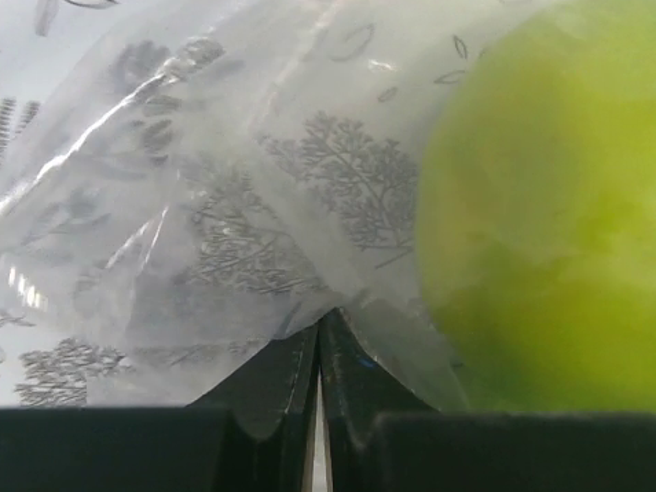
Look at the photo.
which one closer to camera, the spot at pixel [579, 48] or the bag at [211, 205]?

The spot at pixel [579, 48]

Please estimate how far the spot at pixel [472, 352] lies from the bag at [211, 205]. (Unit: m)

0.079 metres

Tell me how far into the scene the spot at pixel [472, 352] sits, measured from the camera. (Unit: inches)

5.6 inches

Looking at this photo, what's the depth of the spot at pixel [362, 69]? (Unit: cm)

12.2 centimetres

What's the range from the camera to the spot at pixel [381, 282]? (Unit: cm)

14.3 centimetres

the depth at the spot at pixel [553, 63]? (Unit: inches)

4.5 inches

